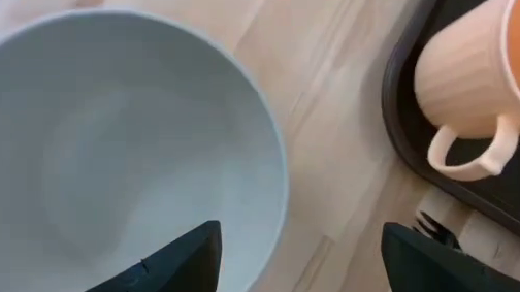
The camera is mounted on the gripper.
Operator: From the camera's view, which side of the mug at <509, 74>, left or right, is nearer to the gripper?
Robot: Left
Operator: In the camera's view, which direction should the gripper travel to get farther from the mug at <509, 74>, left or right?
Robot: Left
